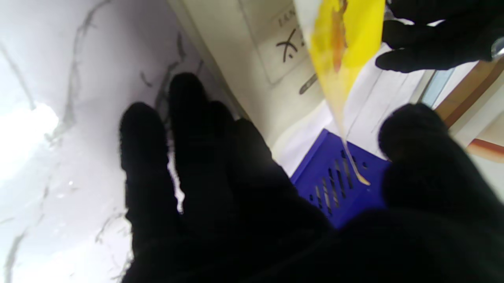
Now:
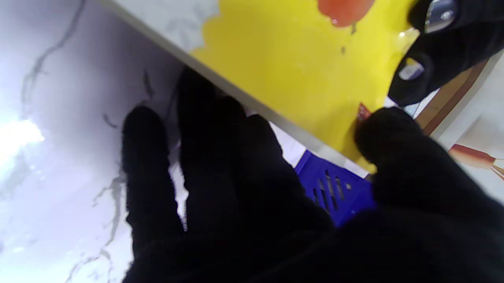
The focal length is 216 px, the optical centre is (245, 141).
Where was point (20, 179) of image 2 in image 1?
[68, 126]
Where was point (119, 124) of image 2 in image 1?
[153, 83]
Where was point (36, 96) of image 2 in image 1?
[85, 48]
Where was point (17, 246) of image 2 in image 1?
[61, 191]
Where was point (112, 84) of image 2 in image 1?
[149, 44]
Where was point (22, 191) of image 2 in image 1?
[68, 138]
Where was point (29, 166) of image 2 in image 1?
[76, 114]
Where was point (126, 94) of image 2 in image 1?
[160, 55]
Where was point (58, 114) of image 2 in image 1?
[102, 68]
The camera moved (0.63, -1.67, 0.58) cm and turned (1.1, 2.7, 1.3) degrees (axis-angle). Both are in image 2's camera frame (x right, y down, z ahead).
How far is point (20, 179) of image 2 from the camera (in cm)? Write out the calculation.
In image 1: (68, 126)
Lens distortion: small
Corrected for the turn = (68, 126) rotated by (-1.1, -2.7, -1.3) degrees = (50, 134)
Disparity in y = 134 - 179 = -45 px
Pixels from centre = 134 - 141 = -7 px
Depth = (focal length · move down - pixels from centre · move ahead) / disparity = (216 · (-1.67) - (-7) · 0.58) / (-45) = (-360.72 - (-4.06)) / (-45) = -356.66 / (-45) = 7.9 cm
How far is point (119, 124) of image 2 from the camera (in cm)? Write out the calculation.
In image 1: (153, 83)
Lens distortion: small
Corrected for the turn = (153, 83) rotated by (-1.1, -2.7, -1.3) degrees = (140, 88)
Disparity in y = 88 - 124 = -36 px
Pixels from centre = 88 - 141 = -53 px
Depth = (focal length · move down - pixels from centre · move ahead) / disparity = (216 · (-1.67) - (-53) · 0.58) / (-36) = (-360.72 - (-30.74)) / (-36) = -329.98 / (-36) = 9.2 cm
